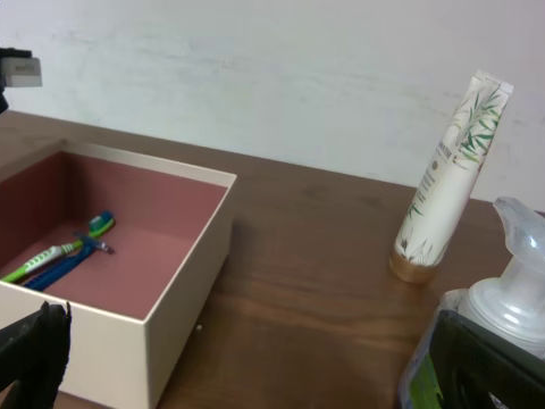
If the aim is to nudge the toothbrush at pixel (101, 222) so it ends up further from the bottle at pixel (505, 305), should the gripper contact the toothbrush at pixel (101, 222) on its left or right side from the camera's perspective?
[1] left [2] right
2
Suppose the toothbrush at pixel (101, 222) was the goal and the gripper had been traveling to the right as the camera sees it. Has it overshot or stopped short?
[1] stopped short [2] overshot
2
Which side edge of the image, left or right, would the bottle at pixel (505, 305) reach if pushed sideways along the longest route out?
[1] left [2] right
1
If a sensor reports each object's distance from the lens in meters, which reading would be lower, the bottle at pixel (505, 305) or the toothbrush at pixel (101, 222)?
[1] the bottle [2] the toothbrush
1
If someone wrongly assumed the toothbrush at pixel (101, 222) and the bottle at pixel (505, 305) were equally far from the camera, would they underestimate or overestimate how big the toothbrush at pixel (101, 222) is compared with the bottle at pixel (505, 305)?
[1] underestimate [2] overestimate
1
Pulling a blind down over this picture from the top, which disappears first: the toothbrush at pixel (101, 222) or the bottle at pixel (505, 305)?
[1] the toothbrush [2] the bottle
1
